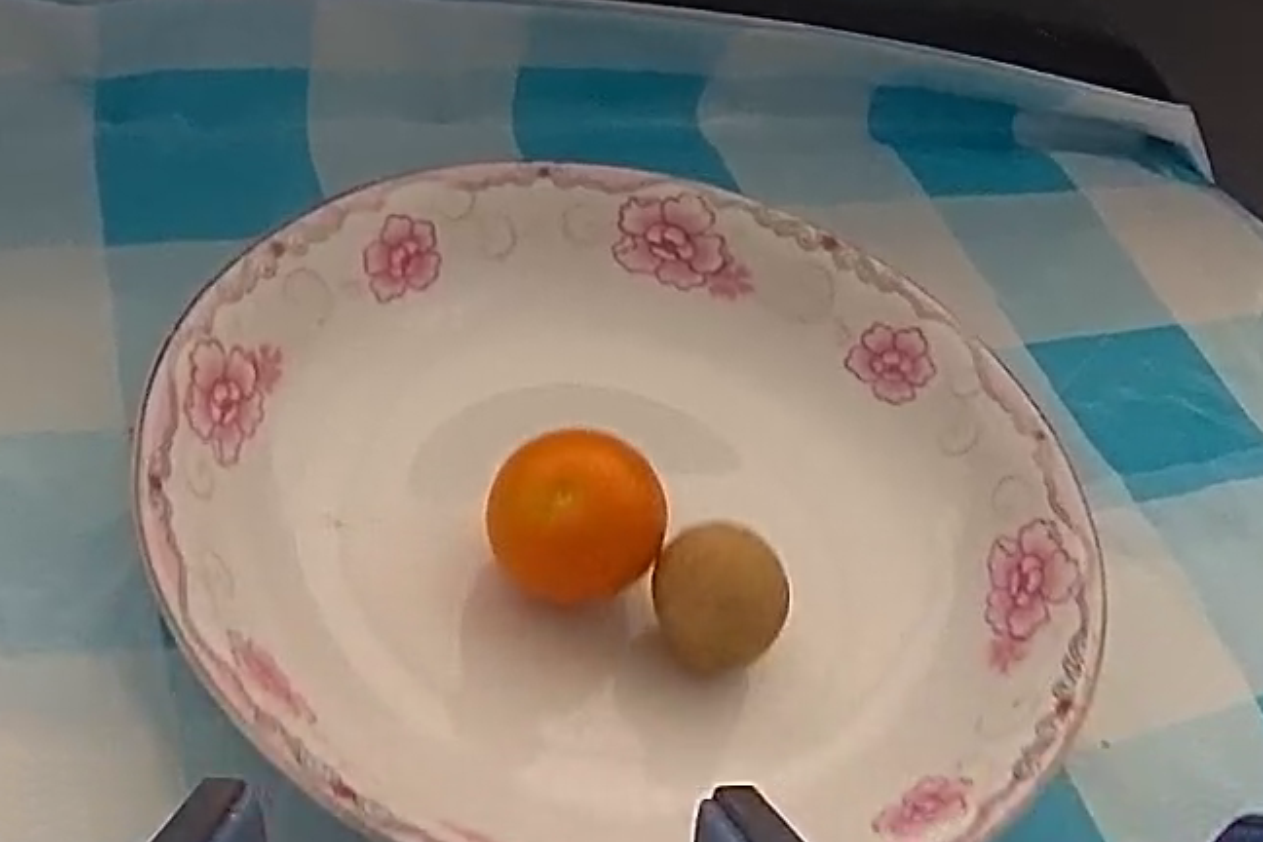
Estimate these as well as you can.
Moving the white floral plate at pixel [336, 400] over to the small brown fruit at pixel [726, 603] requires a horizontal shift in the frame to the right.
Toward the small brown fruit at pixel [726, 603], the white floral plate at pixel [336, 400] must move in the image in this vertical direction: down.
